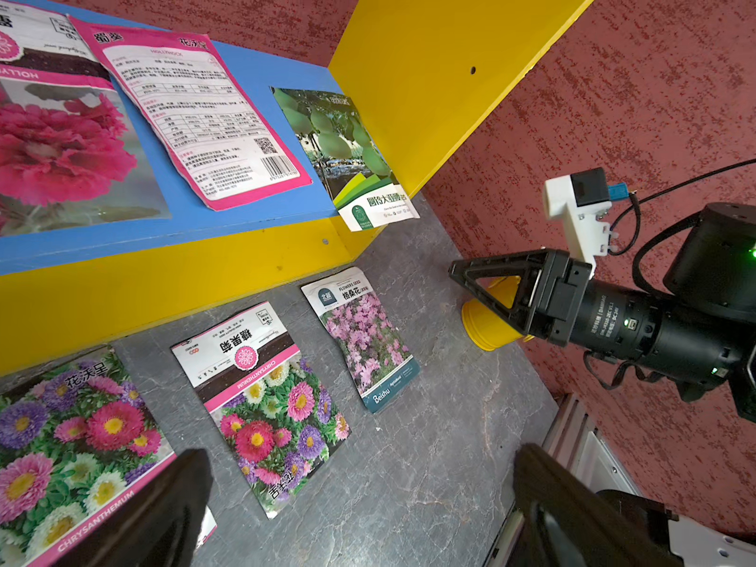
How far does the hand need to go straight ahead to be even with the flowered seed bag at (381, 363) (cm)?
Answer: About 26.5 cm
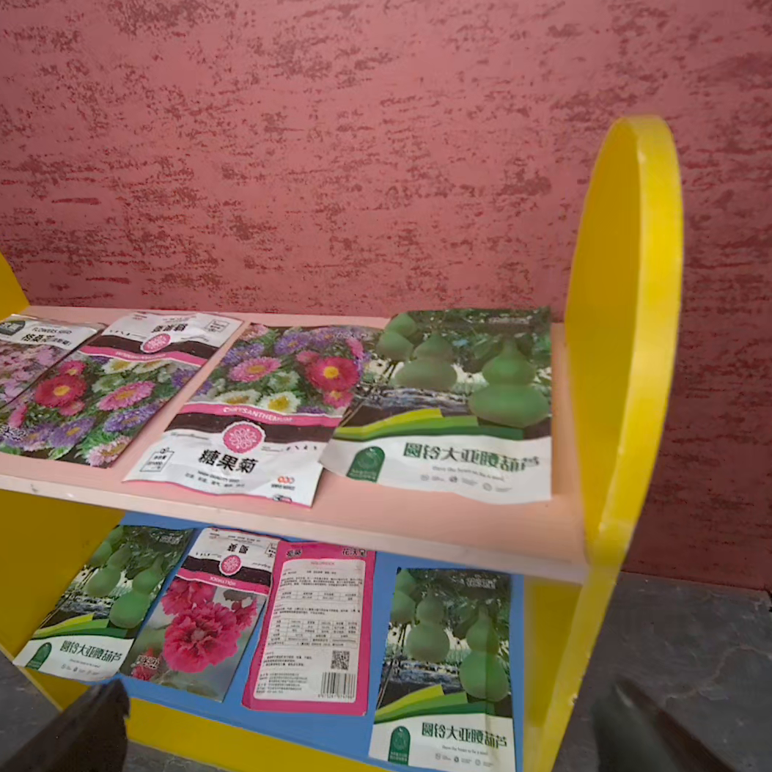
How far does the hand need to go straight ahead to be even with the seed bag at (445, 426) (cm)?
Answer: About 18.6 cm
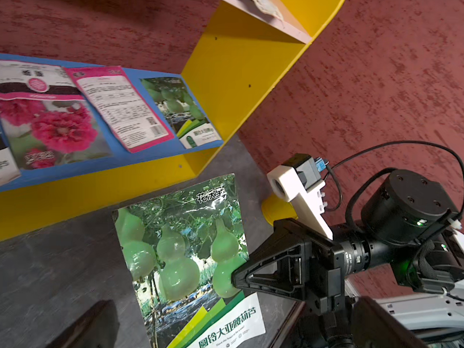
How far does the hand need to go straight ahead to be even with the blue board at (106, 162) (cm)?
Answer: About 26.1 cm
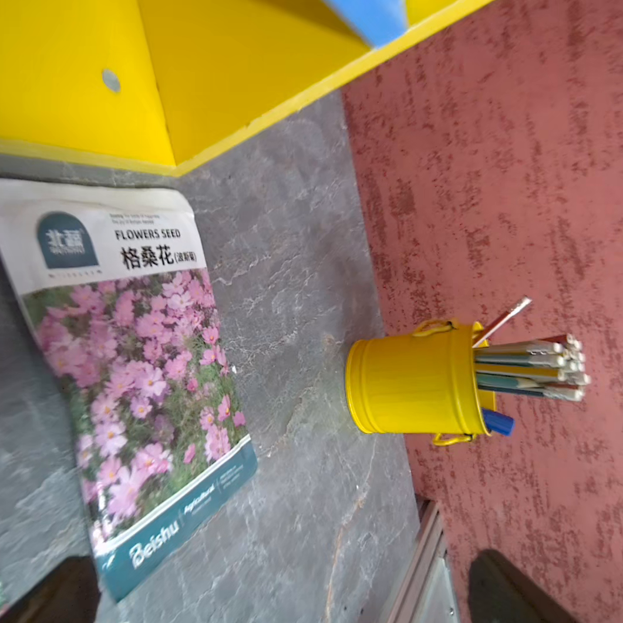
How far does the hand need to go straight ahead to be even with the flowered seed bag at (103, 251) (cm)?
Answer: About 12.4 cm
